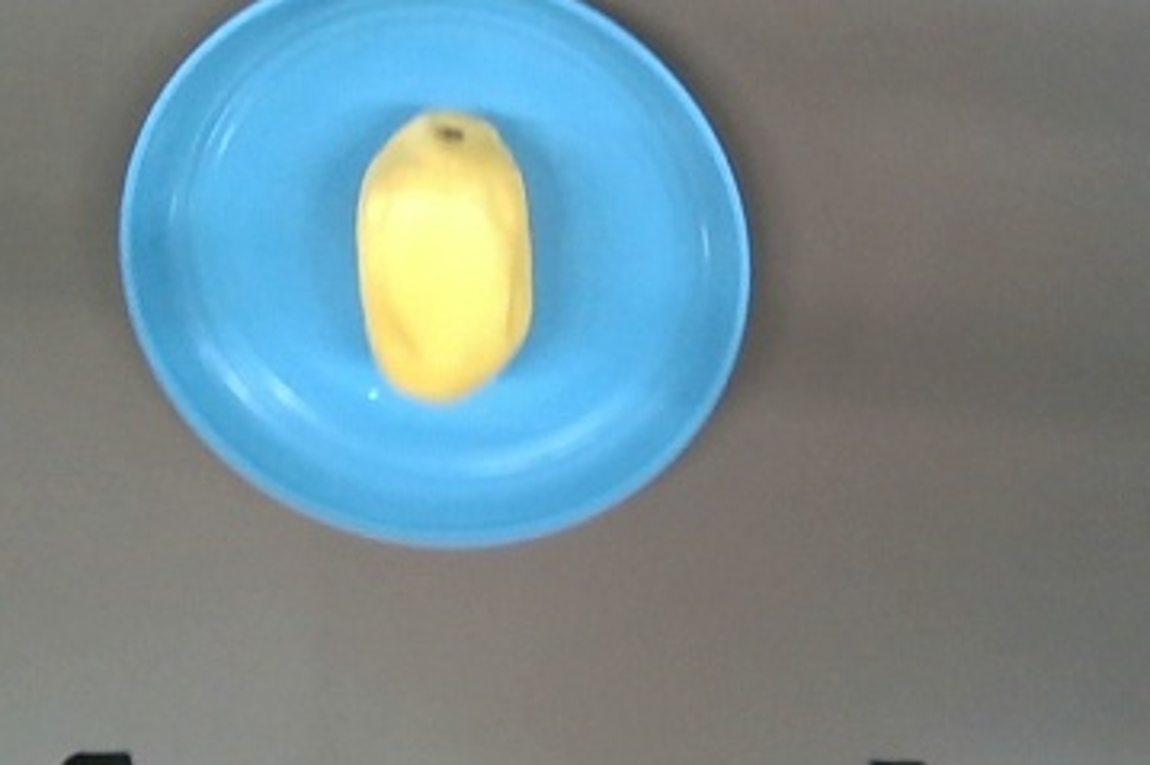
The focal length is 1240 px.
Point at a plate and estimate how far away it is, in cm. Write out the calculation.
Pixel: (261, 139)
Opposite edges: (123, 254), (747, 254)
Size in pixels = 747 - 123 = 624 px
Actual size ~ 19.7 cm
Distance = focal length * actual size / size in pixels = 1240 * 19.7 / 624 = 39.1 cm
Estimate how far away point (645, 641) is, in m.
0.477
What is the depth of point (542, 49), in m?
0.376
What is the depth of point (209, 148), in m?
0.389
